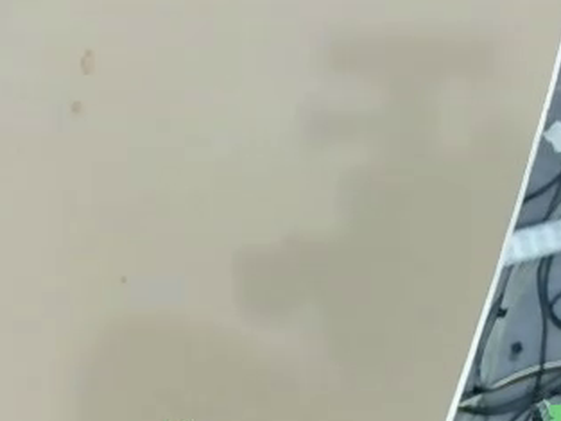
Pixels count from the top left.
* **the surface at (384, 251) depth (from camera):** 32.9 centimeters
* **depth reading for the surface at (144, 233):** 32.9 centimeters
* **the surface at (49, 289) z-depth:** 33.6 centimeters
* **est. distance the surface at (359, 357) to the surface at (144, 233):** 13.2 centimeters
* **distance camera to the surface at (31, 11):** 30.6 centimeters
